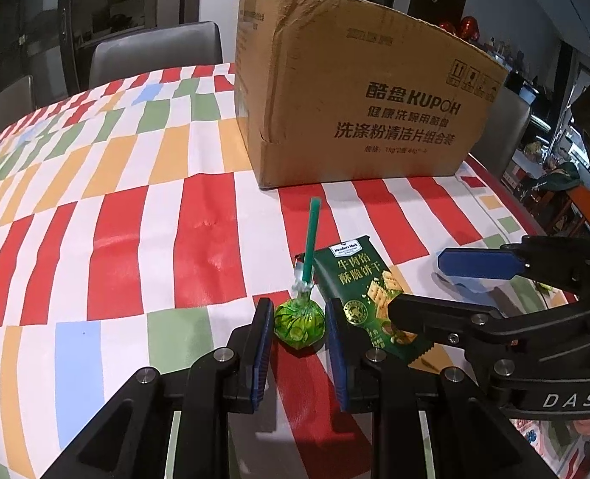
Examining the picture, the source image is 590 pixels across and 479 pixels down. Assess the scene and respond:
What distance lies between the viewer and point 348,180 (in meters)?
0.22

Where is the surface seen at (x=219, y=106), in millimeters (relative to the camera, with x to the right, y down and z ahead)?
(-100, -176, 303)

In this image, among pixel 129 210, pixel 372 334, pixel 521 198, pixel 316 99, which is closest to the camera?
pixel 372 334

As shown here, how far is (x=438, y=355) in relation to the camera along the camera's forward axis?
12.9 cm

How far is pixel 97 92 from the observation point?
14.32 inches

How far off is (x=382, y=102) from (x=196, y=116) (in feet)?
0.74

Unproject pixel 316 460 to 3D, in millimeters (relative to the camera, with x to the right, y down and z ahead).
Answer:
(10, 104, 89)

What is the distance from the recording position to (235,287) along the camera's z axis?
0.14 metres

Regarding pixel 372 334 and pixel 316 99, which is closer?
pixel 372 334

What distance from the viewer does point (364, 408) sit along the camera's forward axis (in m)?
0.06

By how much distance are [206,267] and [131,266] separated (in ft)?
0.17

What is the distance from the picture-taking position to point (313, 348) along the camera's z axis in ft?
0.42

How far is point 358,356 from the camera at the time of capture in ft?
0.26

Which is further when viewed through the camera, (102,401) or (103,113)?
(103,113)

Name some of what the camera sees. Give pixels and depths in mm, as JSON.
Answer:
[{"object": "cracker pack", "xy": [366, 292], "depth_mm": 141}, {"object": "table", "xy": [141, 224], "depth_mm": 166}, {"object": "green lollipop", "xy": [300, 323], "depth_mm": 115}, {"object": "cardboard box", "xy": [358, 92], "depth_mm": 150}]

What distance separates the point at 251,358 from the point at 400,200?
7.44 inches

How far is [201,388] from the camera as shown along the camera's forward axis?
62 millimetres

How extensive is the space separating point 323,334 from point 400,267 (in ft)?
0.25
